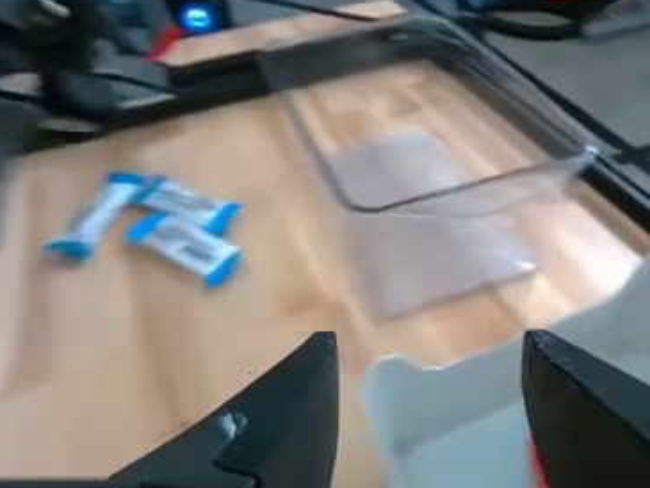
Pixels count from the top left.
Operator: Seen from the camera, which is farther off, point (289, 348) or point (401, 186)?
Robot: point (401, 186)
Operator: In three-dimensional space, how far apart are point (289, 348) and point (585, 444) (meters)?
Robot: approximately 0.294 meters
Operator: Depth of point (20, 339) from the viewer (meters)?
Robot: approximately 0.393 meters
